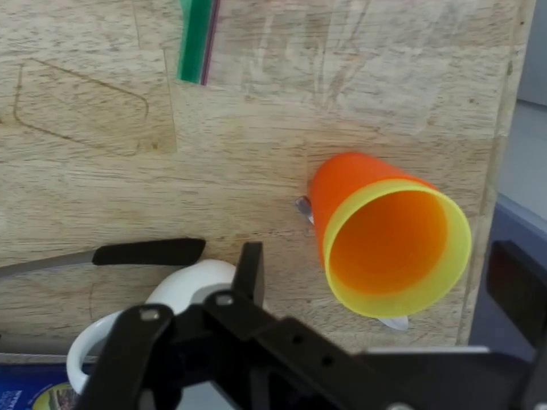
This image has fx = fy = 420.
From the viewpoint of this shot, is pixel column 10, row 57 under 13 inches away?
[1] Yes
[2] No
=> 1
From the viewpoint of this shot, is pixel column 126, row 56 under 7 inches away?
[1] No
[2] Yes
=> 1
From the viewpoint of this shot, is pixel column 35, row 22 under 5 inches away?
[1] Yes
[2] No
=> 2
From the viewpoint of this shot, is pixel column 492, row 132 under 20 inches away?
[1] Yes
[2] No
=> 1
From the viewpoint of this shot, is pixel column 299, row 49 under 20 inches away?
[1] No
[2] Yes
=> 2
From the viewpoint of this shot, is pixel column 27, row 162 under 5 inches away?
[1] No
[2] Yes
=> 1
